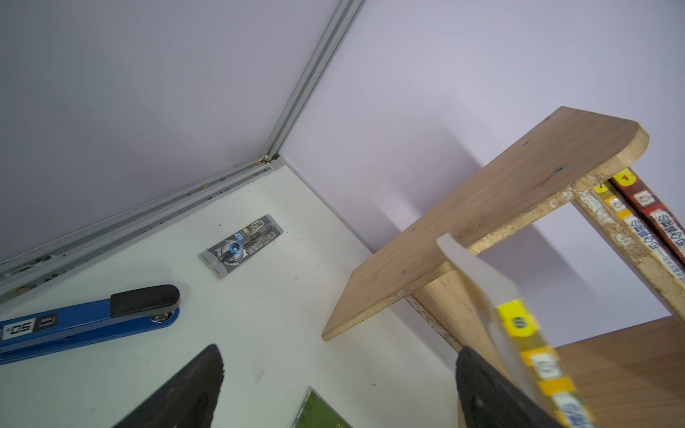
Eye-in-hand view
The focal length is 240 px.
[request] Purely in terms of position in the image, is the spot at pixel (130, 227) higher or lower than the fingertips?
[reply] higher
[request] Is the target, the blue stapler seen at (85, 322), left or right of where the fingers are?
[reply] left
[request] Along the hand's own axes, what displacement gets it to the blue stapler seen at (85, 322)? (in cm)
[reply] left 26.5 cm / down 11.5 cm / forward 11.5 cm
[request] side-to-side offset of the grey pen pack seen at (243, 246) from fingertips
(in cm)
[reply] left 18.6 cm
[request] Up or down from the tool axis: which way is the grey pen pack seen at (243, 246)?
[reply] down
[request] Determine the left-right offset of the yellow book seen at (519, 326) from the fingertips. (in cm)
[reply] right 9.0 cm
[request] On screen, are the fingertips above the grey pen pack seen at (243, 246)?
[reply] no
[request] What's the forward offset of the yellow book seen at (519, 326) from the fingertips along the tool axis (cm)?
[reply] 2.2 cm
